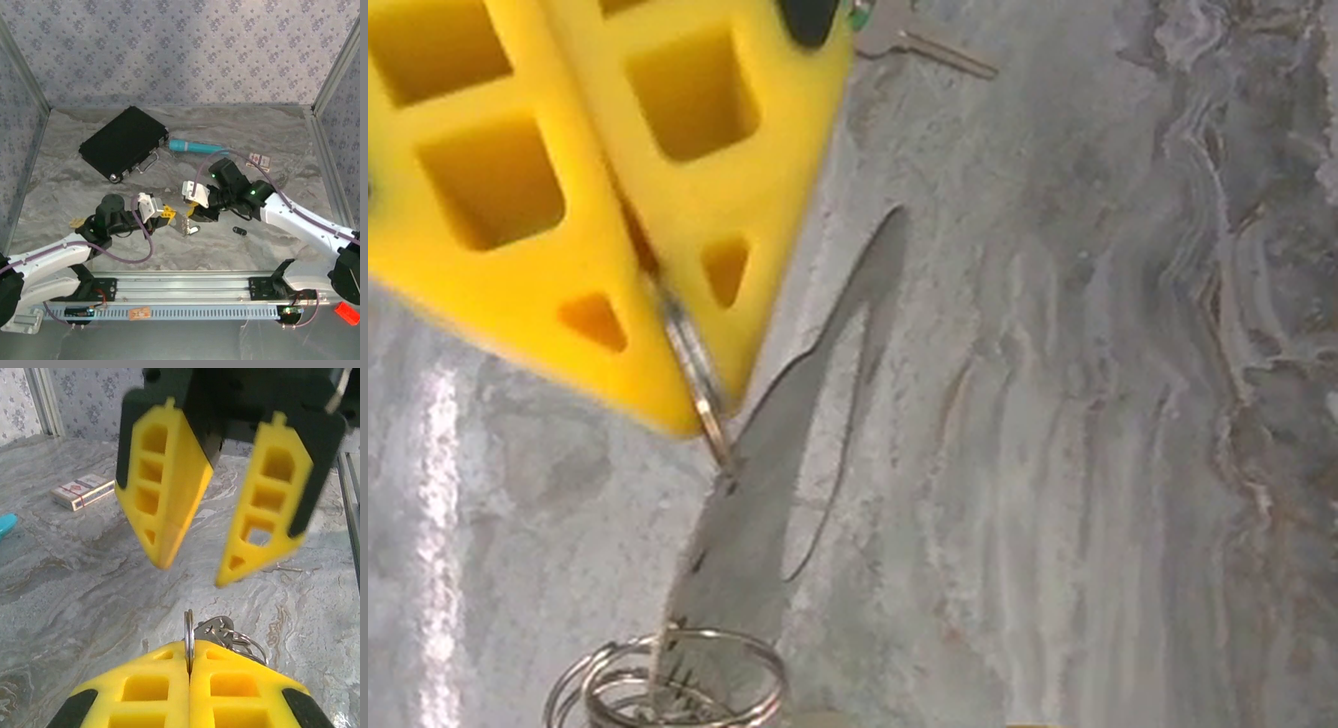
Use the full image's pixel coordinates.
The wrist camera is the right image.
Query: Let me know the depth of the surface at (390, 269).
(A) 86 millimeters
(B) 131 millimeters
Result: (A) 86 millimeters
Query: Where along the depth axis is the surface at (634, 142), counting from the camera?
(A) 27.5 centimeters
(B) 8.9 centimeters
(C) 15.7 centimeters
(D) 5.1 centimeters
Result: (B) 8.9 centimeters
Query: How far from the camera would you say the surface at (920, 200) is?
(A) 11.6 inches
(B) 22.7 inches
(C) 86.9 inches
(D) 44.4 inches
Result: (A) 11.6 inches
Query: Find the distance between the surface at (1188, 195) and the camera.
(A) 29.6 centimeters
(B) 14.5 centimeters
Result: (A) 29.6 centimeters
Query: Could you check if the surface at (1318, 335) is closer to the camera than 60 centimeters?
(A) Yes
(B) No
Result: (A) Yes
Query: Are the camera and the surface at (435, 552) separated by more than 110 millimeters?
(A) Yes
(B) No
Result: (A) Yes
